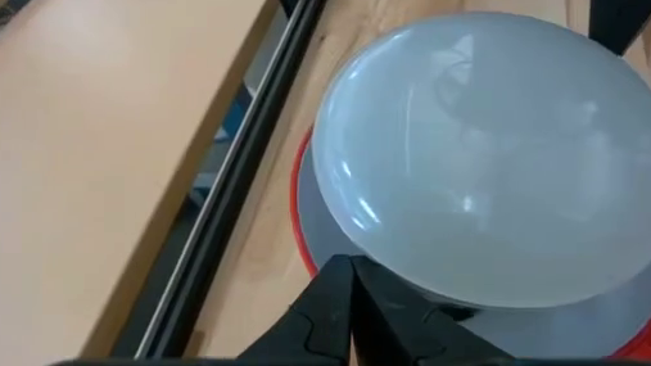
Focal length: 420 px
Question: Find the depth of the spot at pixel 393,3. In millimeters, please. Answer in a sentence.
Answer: The distance from the camera to the spot at pixel 393,3 is 447 mm.

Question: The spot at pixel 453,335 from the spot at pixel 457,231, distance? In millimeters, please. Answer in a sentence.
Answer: Going straight from the spot at pixel 453,335 to the spot at pixel 457,231 covers 45 mm.

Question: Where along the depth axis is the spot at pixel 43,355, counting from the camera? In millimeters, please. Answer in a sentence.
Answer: In camera coordinates, the spot at pixel 43,355 has a depth of 314 mm.

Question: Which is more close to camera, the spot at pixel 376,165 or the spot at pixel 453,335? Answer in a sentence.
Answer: Comparing the spot at pixel 376,165 and the spot at pixel 453,335, the smaller distance from the camera belongs to the spot at pixel 453,335.

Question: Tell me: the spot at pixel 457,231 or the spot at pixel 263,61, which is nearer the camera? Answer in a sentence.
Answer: Of the spot at pixel 457,231 and the spot at pixel 263,61, the shallower in depth is the spot at pixel 457,231.

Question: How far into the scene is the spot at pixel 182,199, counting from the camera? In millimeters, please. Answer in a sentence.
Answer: The estimated depth of the spot at pixel 182,199 from the camera is 388 mm.

